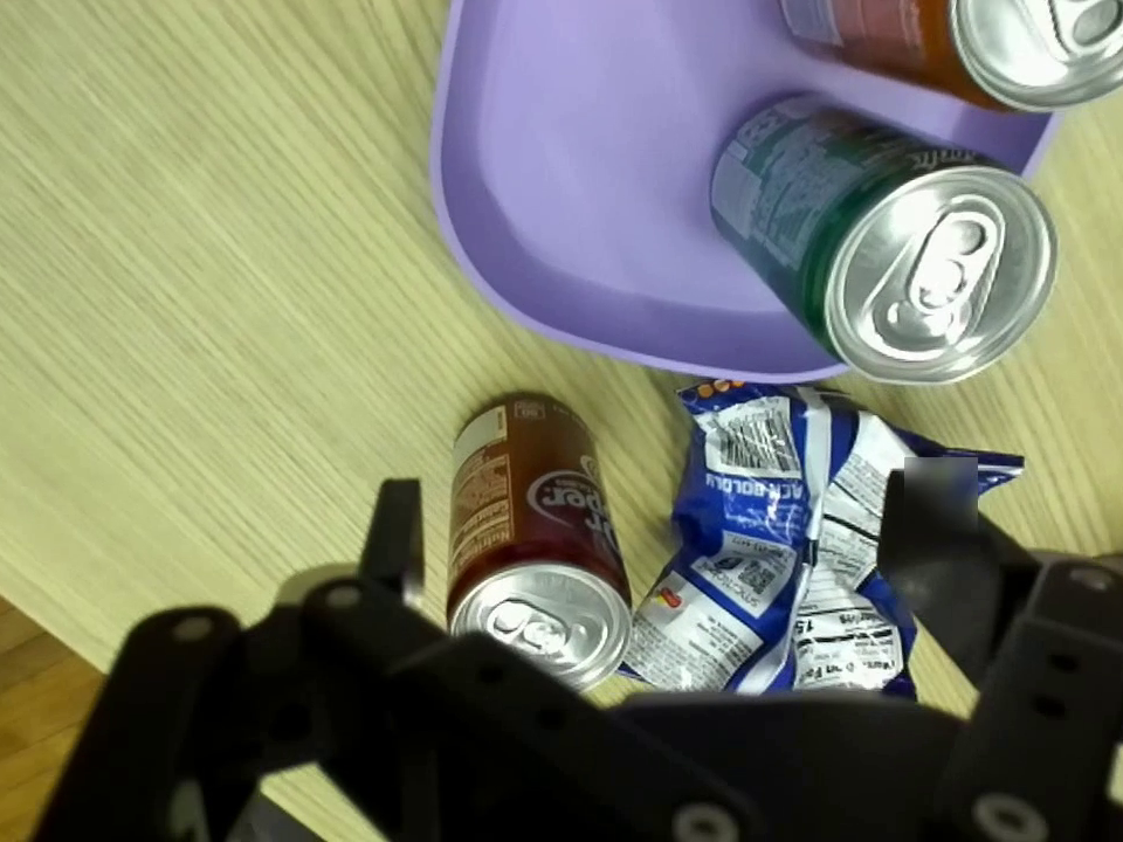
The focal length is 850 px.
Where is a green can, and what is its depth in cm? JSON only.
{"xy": [891, 232], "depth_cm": 19.4}
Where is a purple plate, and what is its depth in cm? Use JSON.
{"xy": [596, 91], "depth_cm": 27.9}
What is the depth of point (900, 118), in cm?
28.4
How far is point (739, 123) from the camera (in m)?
0.284
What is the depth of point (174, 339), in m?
0.318
